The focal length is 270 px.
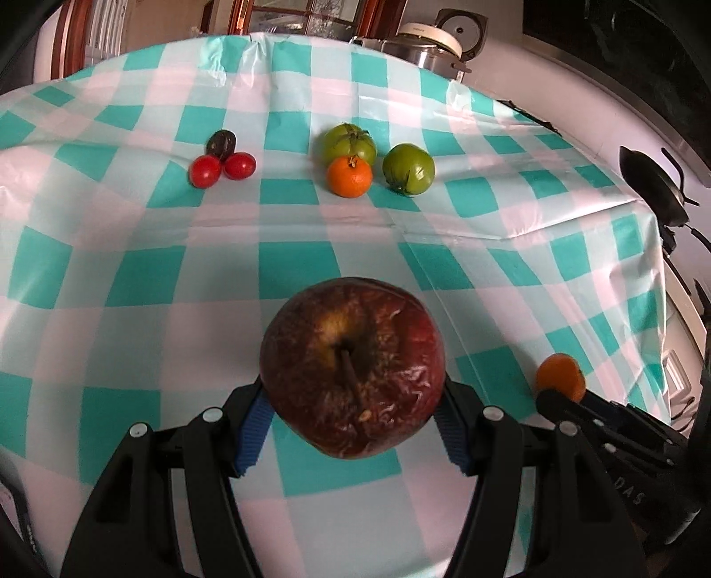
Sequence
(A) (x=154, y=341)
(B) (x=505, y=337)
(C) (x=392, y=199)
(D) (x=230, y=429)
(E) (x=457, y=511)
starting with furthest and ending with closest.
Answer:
(C) (x=392, y=199) > (B) (x=505, y=337) > (A) (x=154, y=341) > (E) (x=457, y=511) > (D) (x=230, y=429)

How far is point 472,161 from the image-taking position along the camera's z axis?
1.096ft

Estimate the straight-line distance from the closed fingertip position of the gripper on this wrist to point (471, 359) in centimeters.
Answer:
8.7

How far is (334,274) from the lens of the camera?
0.191m

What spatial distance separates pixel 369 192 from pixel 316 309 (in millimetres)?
238

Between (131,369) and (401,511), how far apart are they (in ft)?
0.516

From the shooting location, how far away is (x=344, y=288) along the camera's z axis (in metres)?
0.087

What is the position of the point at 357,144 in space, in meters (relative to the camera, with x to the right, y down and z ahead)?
(0.004, -0.160, 0.265)

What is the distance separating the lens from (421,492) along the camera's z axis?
10.5cm

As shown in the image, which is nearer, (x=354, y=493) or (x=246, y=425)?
(x=246, y=425)

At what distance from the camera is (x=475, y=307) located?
0.202 meters

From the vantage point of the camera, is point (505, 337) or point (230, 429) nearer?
point (230, 429)

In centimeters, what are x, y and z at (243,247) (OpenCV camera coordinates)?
(-8.2, -3.3, 18.9)

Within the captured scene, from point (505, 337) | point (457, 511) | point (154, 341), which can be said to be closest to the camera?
point (457, 511)

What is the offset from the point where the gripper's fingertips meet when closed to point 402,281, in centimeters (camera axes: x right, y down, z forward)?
(3.6, -4.3, 7.1)

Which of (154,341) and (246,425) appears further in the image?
(154,341)

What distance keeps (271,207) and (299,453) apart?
20.1 cm

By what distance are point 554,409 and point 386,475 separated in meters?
0.107

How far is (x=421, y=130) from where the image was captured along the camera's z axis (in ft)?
1.138

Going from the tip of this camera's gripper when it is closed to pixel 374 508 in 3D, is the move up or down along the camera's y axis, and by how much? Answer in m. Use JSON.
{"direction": "down", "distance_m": 0.065}

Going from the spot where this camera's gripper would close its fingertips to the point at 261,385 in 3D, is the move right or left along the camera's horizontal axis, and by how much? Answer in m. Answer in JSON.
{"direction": "left", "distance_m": 0.034}

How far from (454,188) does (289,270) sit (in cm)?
24.8

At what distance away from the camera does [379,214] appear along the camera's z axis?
26.1 cm

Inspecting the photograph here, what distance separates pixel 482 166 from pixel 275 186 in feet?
0.922

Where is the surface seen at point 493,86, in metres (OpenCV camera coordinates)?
(0.593, -0.877, 0.803)

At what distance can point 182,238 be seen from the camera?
18.1 cm

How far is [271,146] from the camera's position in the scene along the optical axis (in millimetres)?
293
